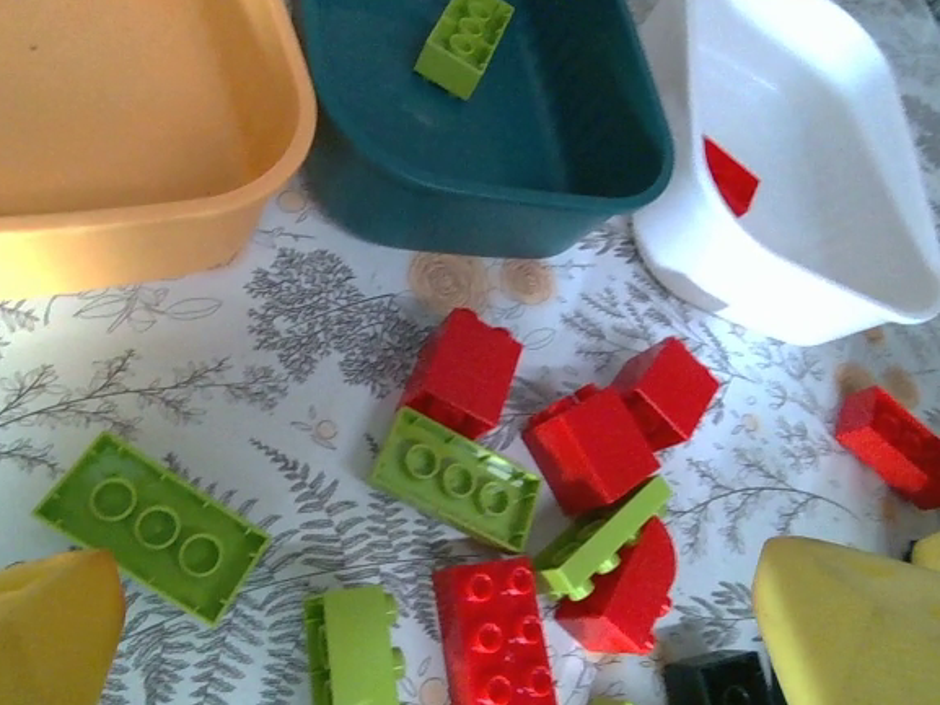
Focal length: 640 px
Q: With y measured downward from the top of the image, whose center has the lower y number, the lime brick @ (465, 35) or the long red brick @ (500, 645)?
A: the lime brick
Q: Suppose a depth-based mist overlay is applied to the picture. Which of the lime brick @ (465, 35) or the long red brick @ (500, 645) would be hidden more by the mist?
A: the lime brick
